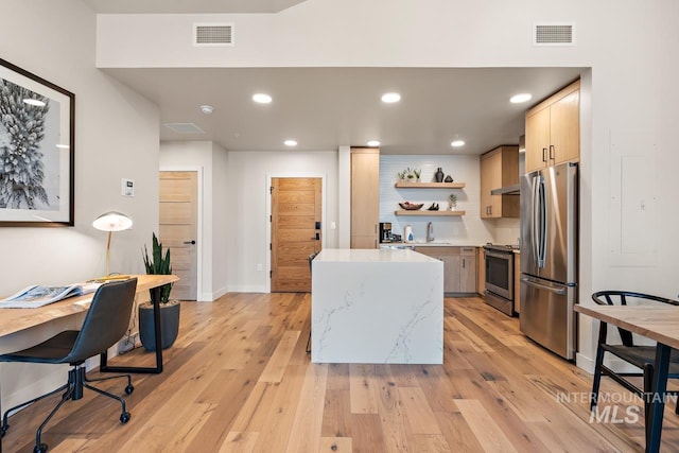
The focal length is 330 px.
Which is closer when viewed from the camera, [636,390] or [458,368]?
[636,390]

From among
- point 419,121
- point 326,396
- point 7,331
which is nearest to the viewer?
point 7,331

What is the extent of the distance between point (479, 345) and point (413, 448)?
1759mm

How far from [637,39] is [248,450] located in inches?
150

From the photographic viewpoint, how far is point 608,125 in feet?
8.30

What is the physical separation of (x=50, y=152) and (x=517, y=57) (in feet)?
10.9

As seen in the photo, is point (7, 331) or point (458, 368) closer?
point (7, 331)

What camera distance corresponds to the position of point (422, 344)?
2664 millimetres

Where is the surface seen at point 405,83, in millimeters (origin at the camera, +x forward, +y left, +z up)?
(2801, -559, 1208)

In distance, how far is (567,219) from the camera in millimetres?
2674

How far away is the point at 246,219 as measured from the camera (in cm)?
551

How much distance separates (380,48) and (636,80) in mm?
1961

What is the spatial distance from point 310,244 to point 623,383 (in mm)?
4237

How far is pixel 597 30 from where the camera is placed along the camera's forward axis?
2.51 m

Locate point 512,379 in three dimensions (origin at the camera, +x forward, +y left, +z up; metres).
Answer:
(2.42, -1.27, -1.12)

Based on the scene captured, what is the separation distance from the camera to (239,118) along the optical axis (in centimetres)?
377

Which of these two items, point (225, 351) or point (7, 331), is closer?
point (7, 331)

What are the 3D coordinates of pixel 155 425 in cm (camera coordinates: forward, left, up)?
(184, 102, -111)

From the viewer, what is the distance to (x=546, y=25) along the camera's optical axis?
98.1 inches

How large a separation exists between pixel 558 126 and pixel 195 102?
3.38 m

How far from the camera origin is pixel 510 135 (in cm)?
434

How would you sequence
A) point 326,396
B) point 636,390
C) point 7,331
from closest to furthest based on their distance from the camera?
point 7,331 < point 636,390 < point 326,396

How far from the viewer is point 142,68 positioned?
8.49 ft
